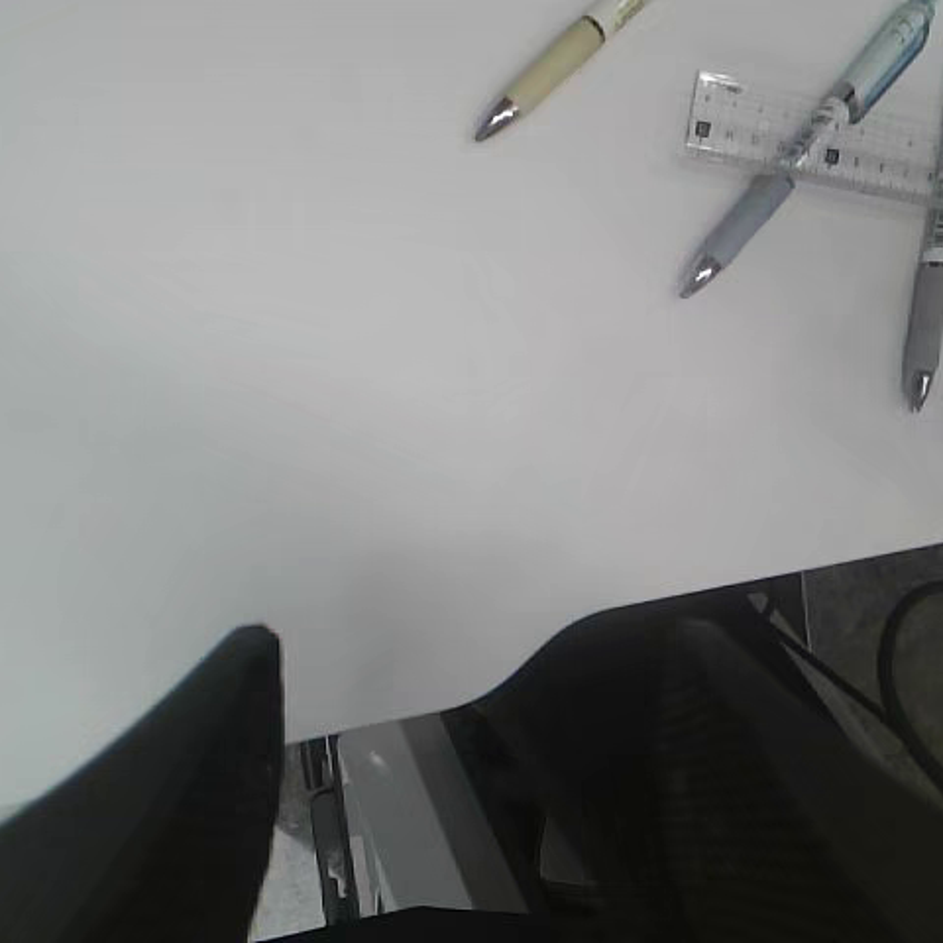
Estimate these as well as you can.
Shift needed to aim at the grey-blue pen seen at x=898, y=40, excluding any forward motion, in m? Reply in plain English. 0.156m right and 0.082m up to line up with the grey-blue pen seen at x=898, y=40.
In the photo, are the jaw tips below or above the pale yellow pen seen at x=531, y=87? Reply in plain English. In the photo, the jaw tips are below the pale yellow pen seen at x=531, y=87.
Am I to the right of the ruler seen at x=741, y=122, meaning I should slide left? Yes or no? no
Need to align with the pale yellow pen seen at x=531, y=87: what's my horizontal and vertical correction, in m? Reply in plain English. That's 0.021m right and 0.067m up.
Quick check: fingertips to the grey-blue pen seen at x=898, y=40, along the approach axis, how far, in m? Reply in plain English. 0.283m along the approach axis.
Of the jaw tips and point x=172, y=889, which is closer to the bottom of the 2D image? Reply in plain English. Point x=172, y=889 is closer to the bottom edge than the jaw tips.
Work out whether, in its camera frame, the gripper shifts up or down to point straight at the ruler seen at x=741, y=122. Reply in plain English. The answer is up.
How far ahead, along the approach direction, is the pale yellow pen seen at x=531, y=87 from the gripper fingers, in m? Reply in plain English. 0.247m along the approach axis.
